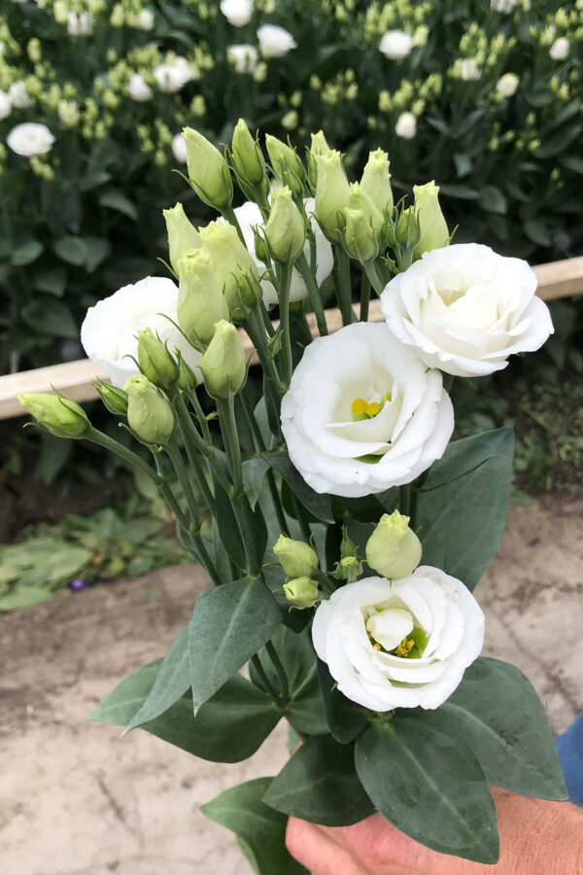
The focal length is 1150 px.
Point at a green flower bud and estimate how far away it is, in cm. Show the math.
Pixel: (199, 297)
Edge pixels: (196, 251), (202, 342)
Apparent span = sqrt((202 - 196)^2 + (342 - 251)^2) = 91 px
Real span ≈ 3.3 cm
Distance = focal length * real span / apparent span = 1150 * 3.3 / 91 = 41.7 cm
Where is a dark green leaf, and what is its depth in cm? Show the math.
Pixel: (428, 787)
Edge pixels: (370, 726), (497, 858)
Apparent span = sqrt((497 - 370)^2 + (858 - 726)^2) = 183 px
Real span ≈ 7.7 cm
Distance = focal length * real span / apparent span = 1150 * 7.7 / 183 = 48.4 cm
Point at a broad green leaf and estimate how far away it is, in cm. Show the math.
Pixel: (466, 505)
Edge pixels: (447, 573), (486, 433)
Apparent span = sqrt((486 - 447)^2 + (573 - 433)^2) = 145 px
Real span ≈ 6.9 cm
Distance = focal length * real span / apparent span = 1150 * 6.9 / 145 = 54.7 cm
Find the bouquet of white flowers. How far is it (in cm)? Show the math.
Pixel: (325, 501)
Edge pixels: (272, 139), (406, 833)
Apparent span = sqrt((406 - 272)^2 + (833 - 139)^2) = 707 px
Real span ≈ 28.6 cm
Distance = focal length * real span / apparent span = 1150 * 28.6 / 707 = 46.5 cm
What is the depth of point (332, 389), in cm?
45.2
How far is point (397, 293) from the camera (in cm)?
43.0
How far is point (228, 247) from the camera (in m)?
0.42
